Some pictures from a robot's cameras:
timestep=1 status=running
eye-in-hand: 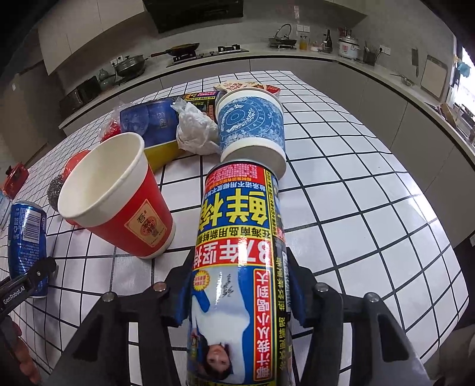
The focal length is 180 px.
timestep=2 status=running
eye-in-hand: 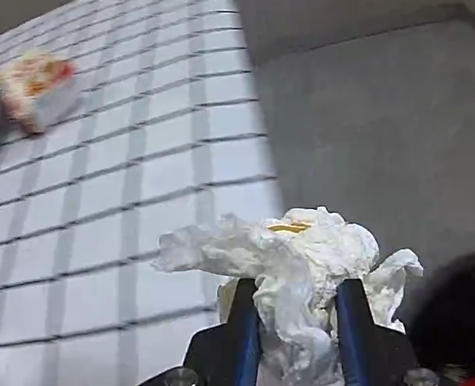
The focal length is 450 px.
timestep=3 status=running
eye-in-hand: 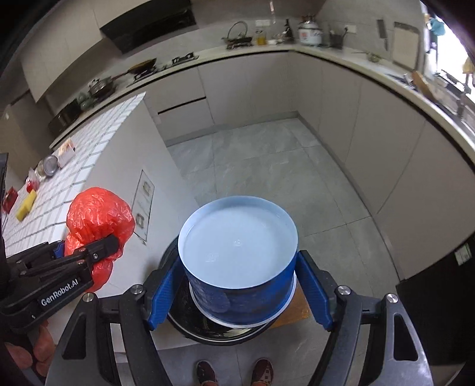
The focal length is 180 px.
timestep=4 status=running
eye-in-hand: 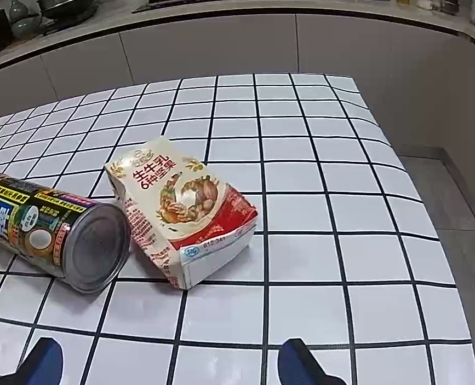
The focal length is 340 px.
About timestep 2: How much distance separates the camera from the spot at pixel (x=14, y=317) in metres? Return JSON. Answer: {"value_m": 0.230}
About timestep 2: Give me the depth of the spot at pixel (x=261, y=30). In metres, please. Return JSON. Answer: {"value_m": 1.781}
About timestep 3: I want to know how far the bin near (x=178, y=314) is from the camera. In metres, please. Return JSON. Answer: {"value_m": 0.276}
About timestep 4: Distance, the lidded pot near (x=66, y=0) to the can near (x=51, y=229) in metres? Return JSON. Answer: {"value_m": 1.824}
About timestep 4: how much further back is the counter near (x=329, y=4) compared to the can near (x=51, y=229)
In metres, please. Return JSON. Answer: {"value_m": 1.116}
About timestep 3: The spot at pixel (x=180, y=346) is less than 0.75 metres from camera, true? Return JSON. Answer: {"value": true}
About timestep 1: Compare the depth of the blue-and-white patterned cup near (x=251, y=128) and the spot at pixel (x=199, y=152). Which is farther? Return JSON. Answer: {"value": "spot at pixel (x=199, y=152)"}
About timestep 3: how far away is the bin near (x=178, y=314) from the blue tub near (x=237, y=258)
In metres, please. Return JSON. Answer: {"value_m": 0.275}
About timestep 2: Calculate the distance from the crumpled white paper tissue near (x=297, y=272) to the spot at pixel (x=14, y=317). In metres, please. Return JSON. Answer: {"value_m": 0.190}
